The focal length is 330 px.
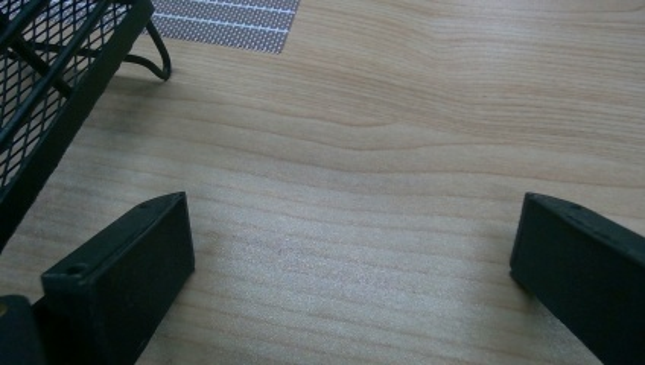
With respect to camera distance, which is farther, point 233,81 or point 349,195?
point 233,81

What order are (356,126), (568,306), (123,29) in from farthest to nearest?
(356,126)
(123,29)
(568,306)

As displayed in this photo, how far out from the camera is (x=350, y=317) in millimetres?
91

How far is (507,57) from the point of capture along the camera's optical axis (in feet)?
0.443

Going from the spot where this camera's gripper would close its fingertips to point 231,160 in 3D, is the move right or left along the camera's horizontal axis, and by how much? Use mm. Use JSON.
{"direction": "left", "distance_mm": 40}

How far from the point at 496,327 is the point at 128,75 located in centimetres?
15.5

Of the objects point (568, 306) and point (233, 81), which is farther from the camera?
point (233, 81)

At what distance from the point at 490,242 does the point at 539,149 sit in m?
0.041

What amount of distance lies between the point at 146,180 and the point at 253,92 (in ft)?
0.163

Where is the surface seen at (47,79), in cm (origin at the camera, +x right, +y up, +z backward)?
(-6.3, 2.4, -7.5)

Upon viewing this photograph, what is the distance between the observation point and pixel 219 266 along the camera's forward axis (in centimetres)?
9.7

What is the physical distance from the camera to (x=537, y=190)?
0.108 meters

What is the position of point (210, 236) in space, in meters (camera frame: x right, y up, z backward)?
(-0.034, -0.017, -0.101)

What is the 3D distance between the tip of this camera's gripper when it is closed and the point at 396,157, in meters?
0.023

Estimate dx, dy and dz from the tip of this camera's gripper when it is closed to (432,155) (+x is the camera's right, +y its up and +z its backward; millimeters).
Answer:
(29, 16, -2)

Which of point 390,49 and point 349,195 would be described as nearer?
point 349,195

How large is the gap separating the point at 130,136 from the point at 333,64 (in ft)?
0.267

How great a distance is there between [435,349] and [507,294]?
0.087 feet

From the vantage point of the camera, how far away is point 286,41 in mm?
139

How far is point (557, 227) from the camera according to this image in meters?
0.070

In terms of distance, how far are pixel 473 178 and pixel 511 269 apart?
0.031 meters

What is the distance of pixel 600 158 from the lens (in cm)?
11.3

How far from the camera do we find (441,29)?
0.142m

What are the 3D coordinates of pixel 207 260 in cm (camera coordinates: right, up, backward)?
(-3.4, -2.3, -9.8)

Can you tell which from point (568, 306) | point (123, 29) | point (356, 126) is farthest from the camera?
point (356, 126)

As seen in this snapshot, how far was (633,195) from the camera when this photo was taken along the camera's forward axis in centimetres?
10.7

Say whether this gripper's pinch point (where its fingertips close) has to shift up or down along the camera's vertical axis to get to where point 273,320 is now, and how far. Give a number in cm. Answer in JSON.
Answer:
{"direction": "down", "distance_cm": 3.2}
